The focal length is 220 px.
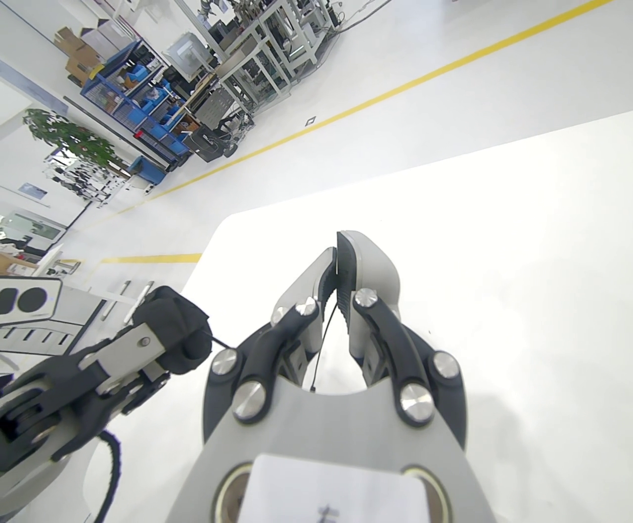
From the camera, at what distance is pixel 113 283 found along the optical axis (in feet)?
9.23

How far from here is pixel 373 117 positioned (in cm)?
178.0

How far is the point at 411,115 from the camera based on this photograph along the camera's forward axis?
1545 millimetres

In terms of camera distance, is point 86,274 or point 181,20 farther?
point 181,20

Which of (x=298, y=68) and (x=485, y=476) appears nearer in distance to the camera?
(x=485, y=476)

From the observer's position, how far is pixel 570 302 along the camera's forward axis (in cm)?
19.2

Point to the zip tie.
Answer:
(323, 337)

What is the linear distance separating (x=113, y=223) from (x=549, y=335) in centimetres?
664.1

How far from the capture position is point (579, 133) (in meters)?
0.26

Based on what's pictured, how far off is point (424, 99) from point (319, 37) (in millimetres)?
2651

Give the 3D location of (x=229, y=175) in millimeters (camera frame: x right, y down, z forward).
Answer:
(-1364, -889, 2816)

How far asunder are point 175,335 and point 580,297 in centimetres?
31.9

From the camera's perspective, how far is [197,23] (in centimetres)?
292.9

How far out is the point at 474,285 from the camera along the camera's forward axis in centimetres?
23.6

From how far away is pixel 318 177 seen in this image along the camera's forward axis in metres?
1.74

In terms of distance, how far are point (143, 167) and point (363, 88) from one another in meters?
4.71

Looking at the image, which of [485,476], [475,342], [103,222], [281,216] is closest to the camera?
[485,476]

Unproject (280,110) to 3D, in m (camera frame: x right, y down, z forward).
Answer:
(-0.757, -1.848, 3.027)
